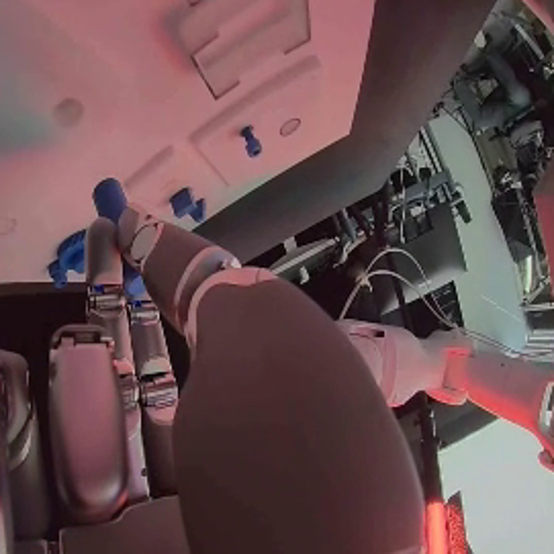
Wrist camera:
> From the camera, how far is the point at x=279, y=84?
19.7 centimetres
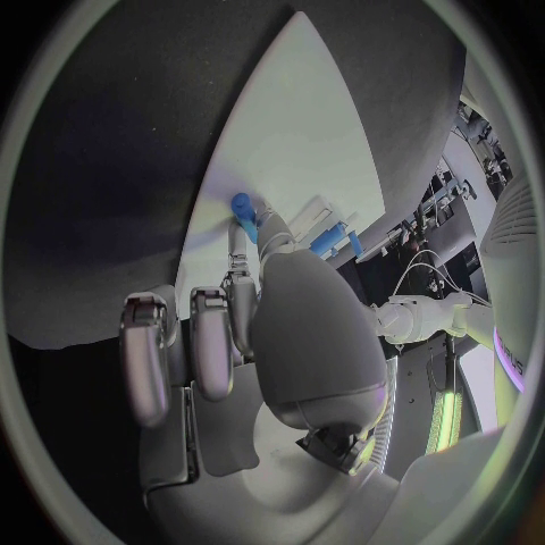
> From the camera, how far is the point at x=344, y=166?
11.6 centimetres
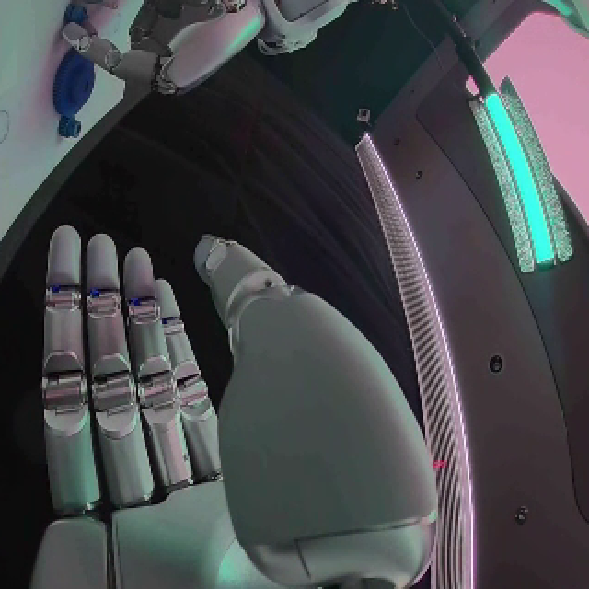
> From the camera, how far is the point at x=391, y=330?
163.5 centimetres
